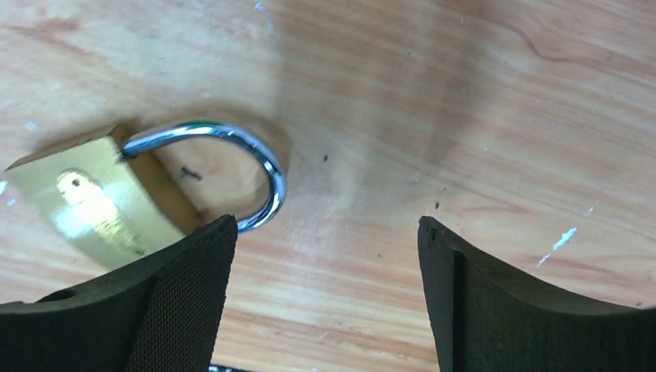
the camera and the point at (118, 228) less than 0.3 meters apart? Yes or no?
Yes.
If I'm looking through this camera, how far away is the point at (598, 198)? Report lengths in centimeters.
About 15.6 centimeters.
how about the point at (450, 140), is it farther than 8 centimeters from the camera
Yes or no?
Yes.
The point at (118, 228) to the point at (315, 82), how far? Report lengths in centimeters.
About 10.1 centimeters.
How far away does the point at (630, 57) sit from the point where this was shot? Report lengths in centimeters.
About 12.0 centimeters.
